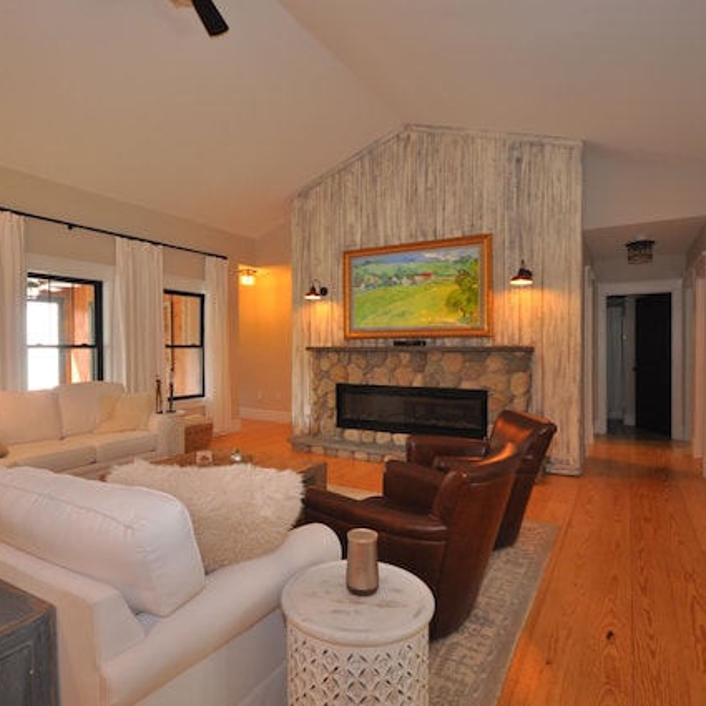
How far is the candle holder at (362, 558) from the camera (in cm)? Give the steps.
Opposite edges: (362, 527), (362, 596)
Actual span ≈ 18.6 cm
Span in pixels = 596 - 527 = 69 px
Focal length ≈ 500 px
Depth = focal length * actual span / span in pixels = 500 * 18.6 / 69 = 134.8 cm
